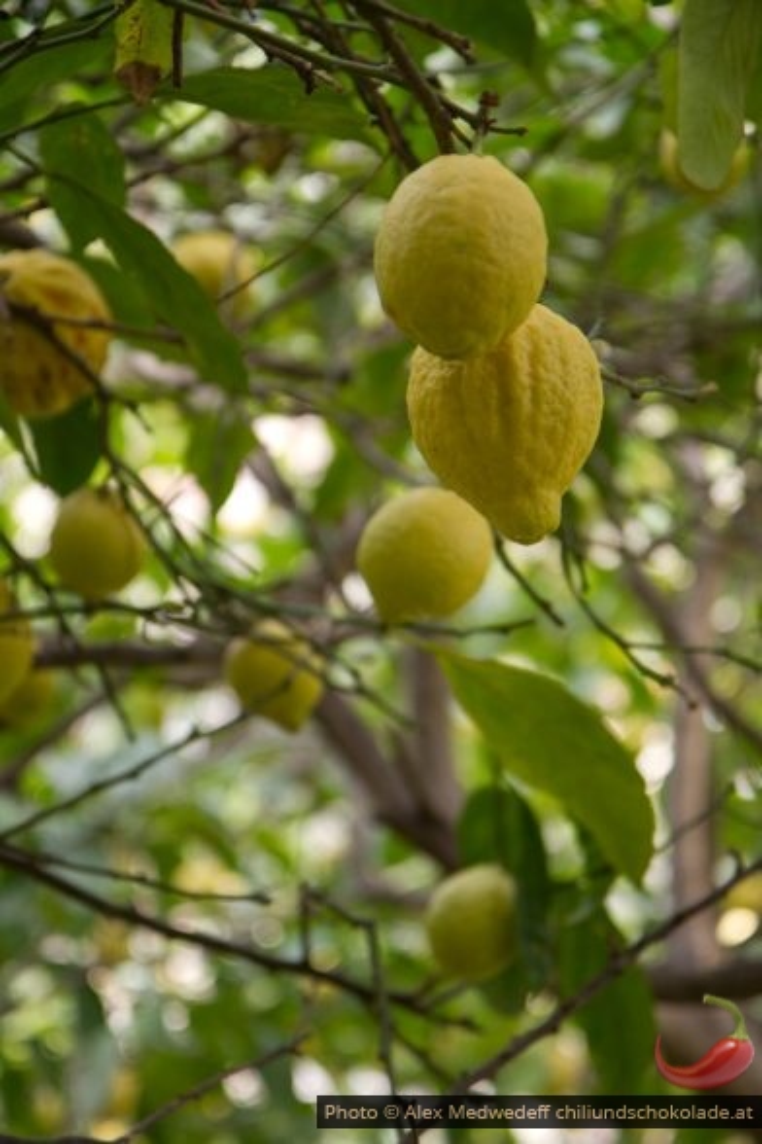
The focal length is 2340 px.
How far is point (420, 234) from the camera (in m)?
0.776
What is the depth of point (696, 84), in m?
0.870
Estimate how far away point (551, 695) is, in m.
1.115
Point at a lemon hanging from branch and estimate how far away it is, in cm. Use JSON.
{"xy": [461, 255], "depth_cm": 77.0}
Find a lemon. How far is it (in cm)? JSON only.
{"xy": [512, 423], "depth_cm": 82.5}
